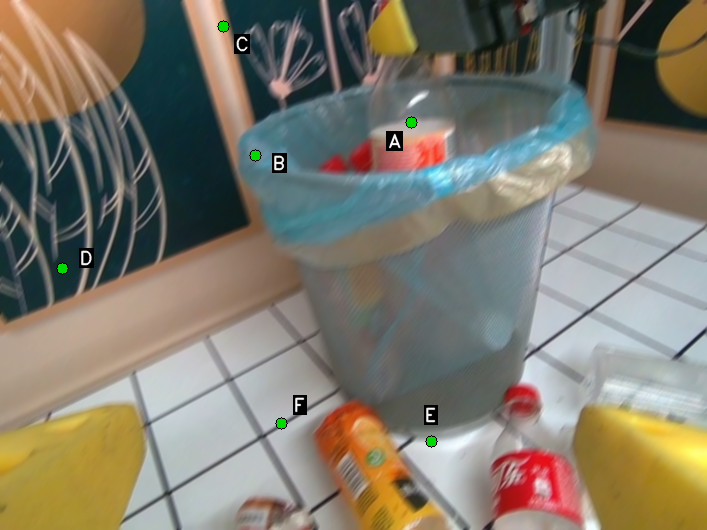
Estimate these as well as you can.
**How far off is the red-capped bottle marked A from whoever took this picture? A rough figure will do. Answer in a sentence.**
It's about 29cm away.

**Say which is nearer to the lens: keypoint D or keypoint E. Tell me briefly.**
Keypoint E.

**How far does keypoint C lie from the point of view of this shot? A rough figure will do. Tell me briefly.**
Depth: 50cm.

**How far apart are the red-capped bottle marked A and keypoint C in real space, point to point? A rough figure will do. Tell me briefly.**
Around 33cm.

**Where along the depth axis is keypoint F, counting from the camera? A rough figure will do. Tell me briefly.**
Somewhere near 46cm.

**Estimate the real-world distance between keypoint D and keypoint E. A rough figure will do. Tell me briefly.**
~46cm

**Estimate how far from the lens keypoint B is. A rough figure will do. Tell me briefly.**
Roughly 32cm from the viewpoint.

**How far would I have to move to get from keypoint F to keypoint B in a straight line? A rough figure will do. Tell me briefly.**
roughly 28cm

